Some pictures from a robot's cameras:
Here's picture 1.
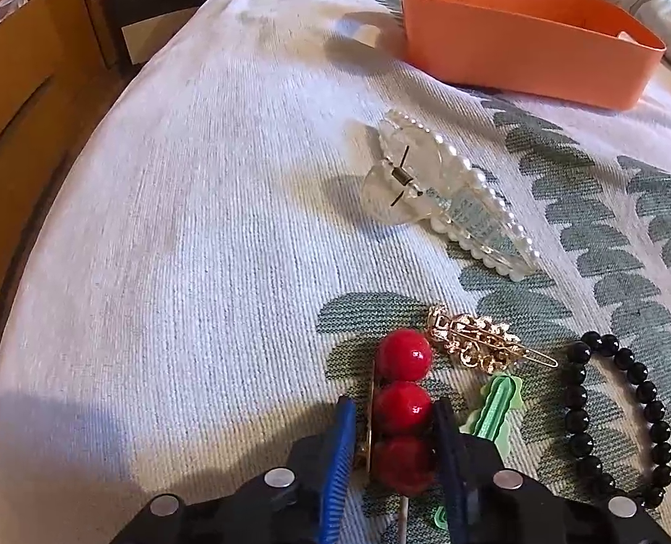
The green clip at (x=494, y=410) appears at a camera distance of 11.4 centimeters.
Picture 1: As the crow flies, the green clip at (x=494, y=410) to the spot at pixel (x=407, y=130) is 12.7 centimeters.
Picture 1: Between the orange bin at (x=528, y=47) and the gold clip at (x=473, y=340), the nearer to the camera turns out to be the gold clip.
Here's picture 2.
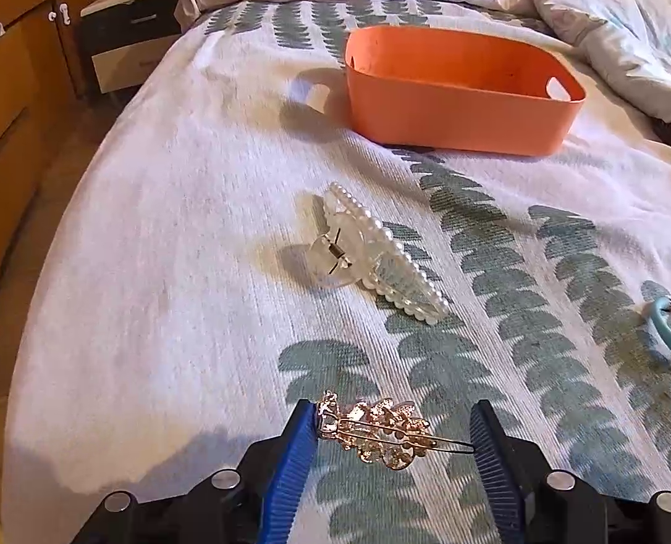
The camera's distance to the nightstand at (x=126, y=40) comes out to 98.5 centimeters.
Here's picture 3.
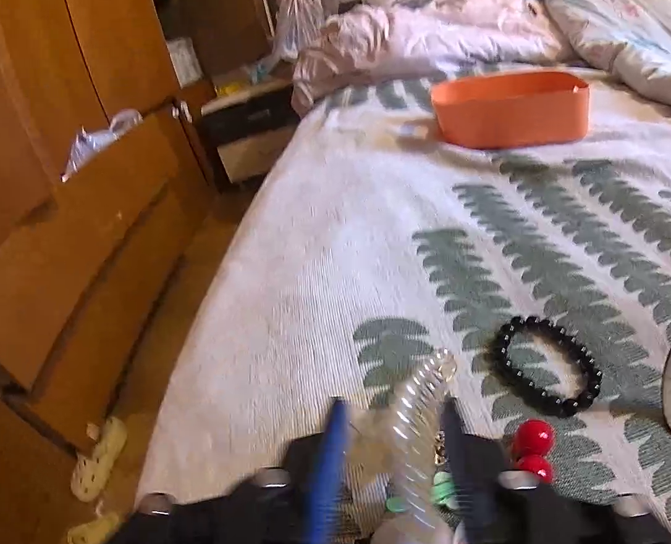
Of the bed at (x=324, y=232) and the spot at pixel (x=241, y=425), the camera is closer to the spot at pixel (x=241, y=425).
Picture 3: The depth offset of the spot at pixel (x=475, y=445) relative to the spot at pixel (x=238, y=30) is -137.4 centimeters.
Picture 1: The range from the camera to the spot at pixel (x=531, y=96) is 22.9 centimeters.
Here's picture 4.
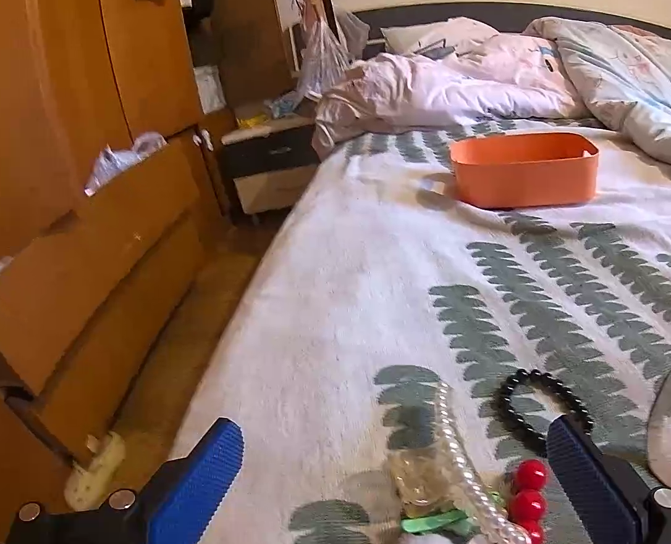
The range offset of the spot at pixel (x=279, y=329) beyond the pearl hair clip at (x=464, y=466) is 18.2 centimeters.
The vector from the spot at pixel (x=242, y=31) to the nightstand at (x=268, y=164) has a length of 70.4 centimeters.
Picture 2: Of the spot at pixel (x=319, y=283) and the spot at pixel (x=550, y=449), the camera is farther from the spot at pixel (x=319, y=283).
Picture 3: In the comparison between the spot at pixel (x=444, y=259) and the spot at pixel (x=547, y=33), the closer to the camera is the spot at pixel (x=444, y=259).
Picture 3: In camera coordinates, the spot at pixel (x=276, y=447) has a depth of 18.9 centimeters.
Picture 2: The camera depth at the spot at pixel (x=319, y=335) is 19.7 centimeters.
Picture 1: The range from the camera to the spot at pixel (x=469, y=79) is 22.9 centimeters.
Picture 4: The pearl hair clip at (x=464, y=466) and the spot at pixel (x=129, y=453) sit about 89.6 centimeters from each other.
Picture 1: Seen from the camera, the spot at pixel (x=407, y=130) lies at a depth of 16.8 centimeters.
